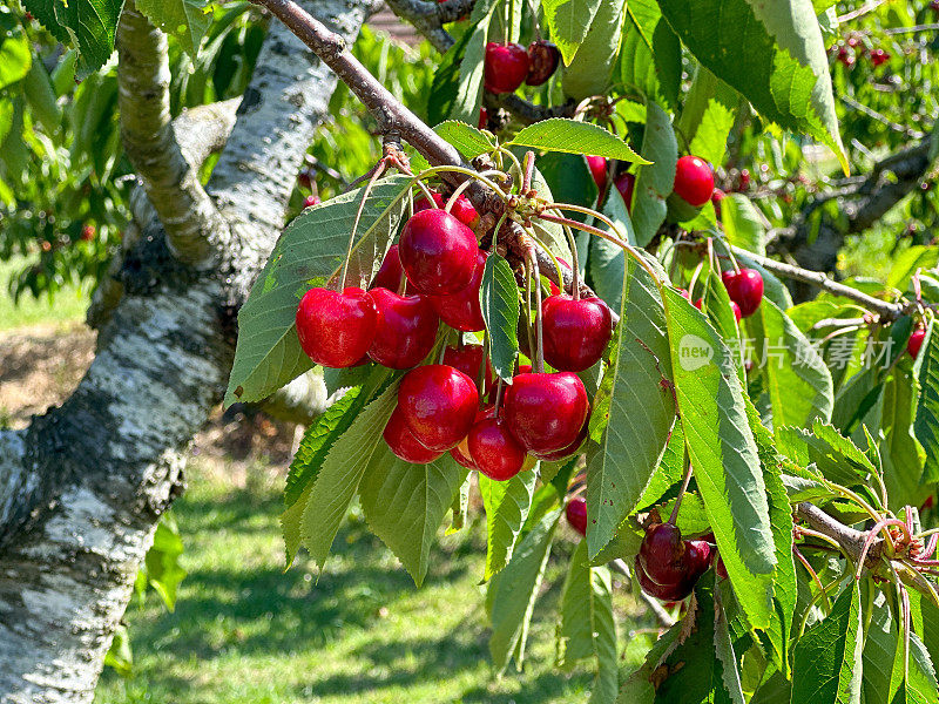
does the camera sit more than 20 cm from the spot at pixel <641, 354>
Yes or no?
Yes
How far is the cherry stem at <358, 220> from me, looking through this camera?
I'd estimate 39.0 cm.
Between the cherry stem at <358, 220> and the cluster of red cherries at <460, 372>, what's the distance?
The distance is about 6.1 cm.
